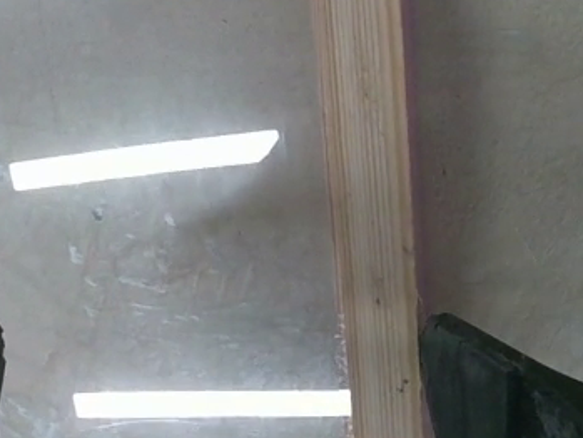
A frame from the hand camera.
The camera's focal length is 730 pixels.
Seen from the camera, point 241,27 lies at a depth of 16.8 centimetres.
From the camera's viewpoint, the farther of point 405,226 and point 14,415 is point 14,415.
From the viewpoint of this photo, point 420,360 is 15.6 centimetres away.
